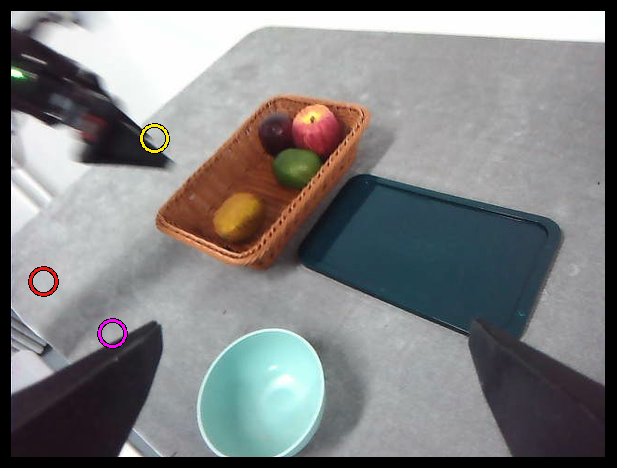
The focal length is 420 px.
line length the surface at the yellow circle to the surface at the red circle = 12.9 in
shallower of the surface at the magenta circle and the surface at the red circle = the surface at the magenta circle
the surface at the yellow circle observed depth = 32.1 in
